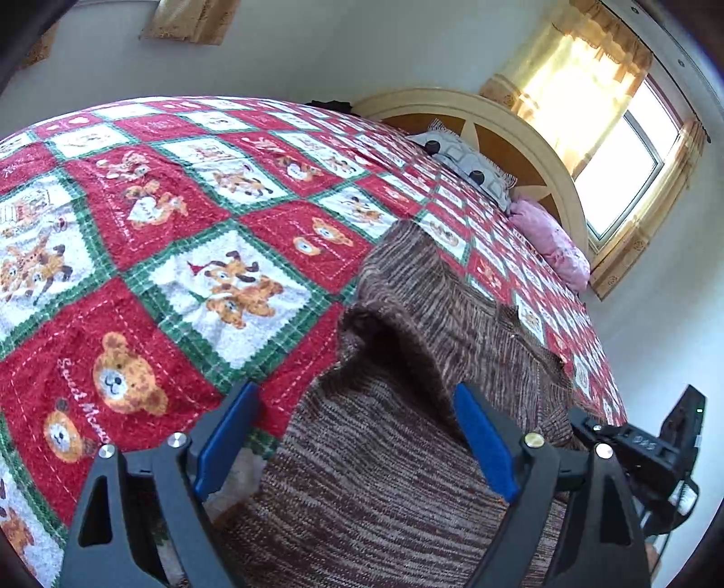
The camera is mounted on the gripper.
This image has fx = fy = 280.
Q: I want to know how far point (351,364) is from the camera. Answer in centimetres.
A: Point (351,364) is at a depth of 13.5 cm.
Q: Find the depth of the brown knit sweater @ (398,489). Answer in centimetres.
A: The range from the camera to the brown knit sweater @ (398,489) is 10.8 cm.
Q: Taking depth into account, what's the distance between the brown knit sweater @ (398,489) and the bear-patterned quilt @ (150,281) in centimetres?
A: In the real scene, the brown knit sweater @ (398,489) and the bear-patterned quilt @ (150,281) are separated by 15.8 cm, point to point.
Q: At what distance from the camera does the bear-patterned quilt @ (150,281) appear in centimetres?
A: The depth of the bear-patterned quilt @ (150,281) is 11.3 cm.
Q: How far from the camera would you say point (399,453) is in centimetres?
A: The camera's distance to point (399,453) comes out to 12.2 cm.
Q: Find the depth of point (406,426). Answer in centimetres.
A: Point (406,426) is at a depth of 13.4 cm.
Q: What's the camera depth reading for point (333,159) in centimetres?
A: In this image, the depth of point (333,159) is roughly 36.7 cm.
